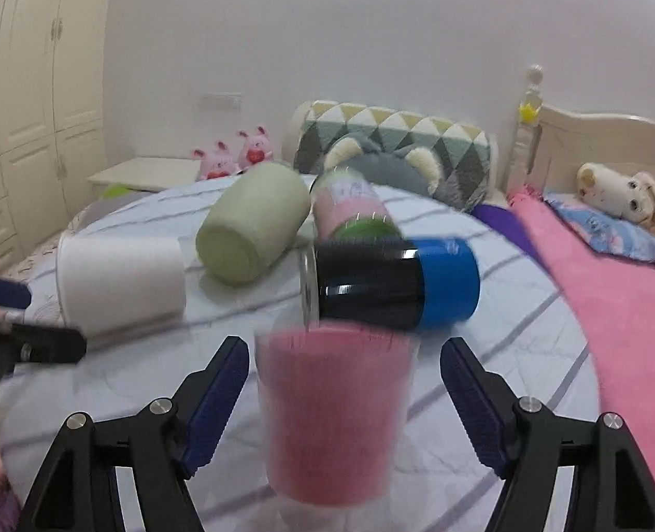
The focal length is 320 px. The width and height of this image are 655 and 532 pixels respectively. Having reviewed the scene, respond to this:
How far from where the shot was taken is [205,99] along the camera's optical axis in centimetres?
127.5

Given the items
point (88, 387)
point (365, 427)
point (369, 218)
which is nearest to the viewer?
point (365, 427)

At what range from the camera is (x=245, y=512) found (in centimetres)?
10.7

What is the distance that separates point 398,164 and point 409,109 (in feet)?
1.161

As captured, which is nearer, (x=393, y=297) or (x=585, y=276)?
(x=393, y=297)

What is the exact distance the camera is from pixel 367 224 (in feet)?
0.749

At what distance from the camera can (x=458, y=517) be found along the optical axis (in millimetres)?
103

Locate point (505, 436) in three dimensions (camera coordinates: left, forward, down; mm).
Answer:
(-43, 62, 43)

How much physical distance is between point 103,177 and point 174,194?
1263 mm

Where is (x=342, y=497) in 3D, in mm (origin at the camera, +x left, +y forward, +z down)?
(-4, 94, 84)

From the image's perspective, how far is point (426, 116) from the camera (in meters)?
1.049

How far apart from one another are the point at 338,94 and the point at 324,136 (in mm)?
246

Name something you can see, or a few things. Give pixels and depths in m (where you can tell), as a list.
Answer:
- pink translucent cup [331,415]: 0.094 m
- white cup [121,283]: 0.167 m
- headboard [624,148]

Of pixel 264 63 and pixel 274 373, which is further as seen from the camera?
pixel 264 63

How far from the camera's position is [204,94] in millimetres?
1262

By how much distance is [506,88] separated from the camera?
2.976 feet

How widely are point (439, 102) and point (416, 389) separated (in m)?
1.143

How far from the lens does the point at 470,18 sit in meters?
0.807
